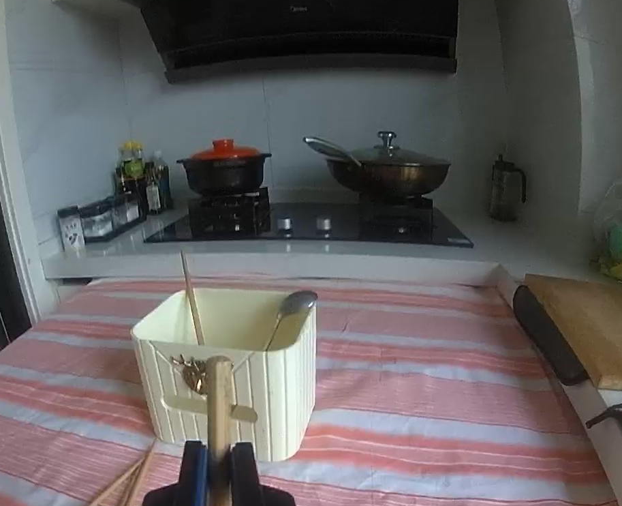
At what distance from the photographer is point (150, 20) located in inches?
40.51

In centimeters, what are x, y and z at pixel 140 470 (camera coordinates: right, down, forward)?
(-15.7, 20.2, 33.0)

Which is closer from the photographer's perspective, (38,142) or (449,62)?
(38,142)

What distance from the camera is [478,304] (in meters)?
0.713

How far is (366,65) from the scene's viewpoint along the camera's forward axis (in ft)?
3.774

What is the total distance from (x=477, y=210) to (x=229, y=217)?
0.780 m

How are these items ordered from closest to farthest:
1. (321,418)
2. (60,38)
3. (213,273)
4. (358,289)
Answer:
(321,418) → (358,289) → (213,273) → (60,38)

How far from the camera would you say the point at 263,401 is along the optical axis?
336 mm

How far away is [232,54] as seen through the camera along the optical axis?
45.15 inches

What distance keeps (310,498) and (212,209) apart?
33.73 inches

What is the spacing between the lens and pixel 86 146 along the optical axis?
3.511 ft

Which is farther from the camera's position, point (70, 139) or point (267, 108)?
point (267, 108)

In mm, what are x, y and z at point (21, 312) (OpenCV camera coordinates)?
(-702, 121, 841)

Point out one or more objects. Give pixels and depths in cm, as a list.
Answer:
- black gas hob (313, 226): 99.4 cm
- single light wooden chopstick (219, 417): 11.7 cm
- cream ribbed plastic utensil holder (278, 389): 33.4 cm
- lidded dark wok (387, 168): 91.9 cm
- orange lid (225, 149): 104.5 cm

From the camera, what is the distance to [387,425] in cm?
40.8

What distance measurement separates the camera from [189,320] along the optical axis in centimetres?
43.9

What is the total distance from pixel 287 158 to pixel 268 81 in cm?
26.0

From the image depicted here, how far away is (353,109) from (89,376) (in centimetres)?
108.6
